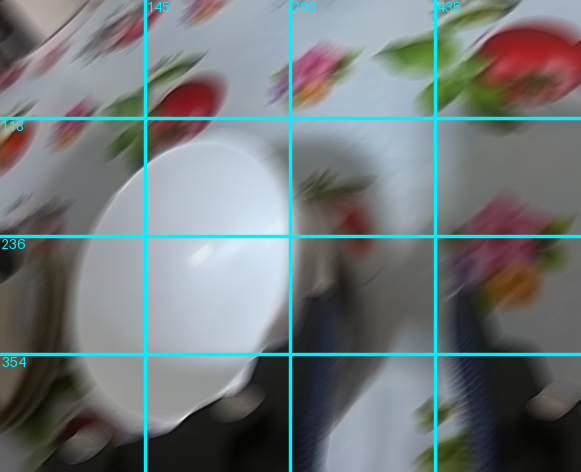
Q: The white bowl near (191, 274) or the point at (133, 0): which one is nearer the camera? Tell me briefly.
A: Looks like the white bowl near (191, 274).
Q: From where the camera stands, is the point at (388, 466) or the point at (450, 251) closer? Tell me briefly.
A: It looks like the point at (388, 466) is nearer.
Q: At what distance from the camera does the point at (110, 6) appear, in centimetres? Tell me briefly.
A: Looks like 54.3cm.
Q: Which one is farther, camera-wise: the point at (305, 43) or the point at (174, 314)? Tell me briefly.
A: I'd go with the point at (305, 43).
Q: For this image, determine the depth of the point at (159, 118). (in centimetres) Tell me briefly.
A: Depth: 37.6cm.
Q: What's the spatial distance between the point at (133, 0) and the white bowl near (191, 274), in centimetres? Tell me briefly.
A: Close to 44.7cm.
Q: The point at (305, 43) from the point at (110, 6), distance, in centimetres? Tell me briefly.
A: Best guess: 33.4cm.
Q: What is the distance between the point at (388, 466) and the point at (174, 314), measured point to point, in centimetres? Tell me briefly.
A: Estimated: 10.8cm.
